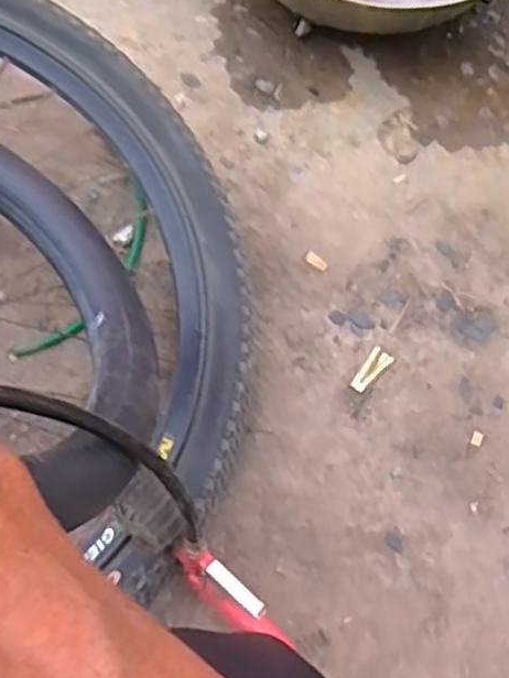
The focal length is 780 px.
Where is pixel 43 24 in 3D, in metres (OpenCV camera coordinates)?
(-0.181, -0.272, 0.699)

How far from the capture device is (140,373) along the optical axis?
0.531 metres

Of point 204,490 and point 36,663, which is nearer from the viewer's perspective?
point 36,663

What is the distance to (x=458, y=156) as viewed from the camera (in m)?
0.801

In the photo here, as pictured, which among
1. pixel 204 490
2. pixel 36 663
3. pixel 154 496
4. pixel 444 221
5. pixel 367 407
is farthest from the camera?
pixel 444 221

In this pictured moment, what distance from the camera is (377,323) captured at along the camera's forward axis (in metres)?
0.724

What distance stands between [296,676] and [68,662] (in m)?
0.149

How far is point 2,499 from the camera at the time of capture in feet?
0.684

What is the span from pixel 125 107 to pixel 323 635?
48.2cm

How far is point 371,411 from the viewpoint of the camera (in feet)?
2.270

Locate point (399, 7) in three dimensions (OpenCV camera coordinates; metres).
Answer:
(0.145, -0.329, 0.766)

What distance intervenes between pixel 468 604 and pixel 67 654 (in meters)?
0.510

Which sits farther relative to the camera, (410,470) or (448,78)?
(448,78)

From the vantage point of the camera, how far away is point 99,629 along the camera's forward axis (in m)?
0.195

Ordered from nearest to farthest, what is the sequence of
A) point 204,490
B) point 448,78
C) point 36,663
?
point 36,663
point 204,490
point 448,78

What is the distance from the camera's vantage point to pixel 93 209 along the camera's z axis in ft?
2.559

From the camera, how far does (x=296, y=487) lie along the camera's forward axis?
0.666 meters

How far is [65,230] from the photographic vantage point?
2.024ft

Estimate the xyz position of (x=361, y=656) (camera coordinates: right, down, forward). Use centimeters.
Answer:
(8.6, 25.4, 60.8)

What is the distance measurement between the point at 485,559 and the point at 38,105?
0.643 meters

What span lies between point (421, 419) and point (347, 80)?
394mm

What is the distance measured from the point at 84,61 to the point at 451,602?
0.561 metres

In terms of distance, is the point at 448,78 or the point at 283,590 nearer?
the point at 283,590
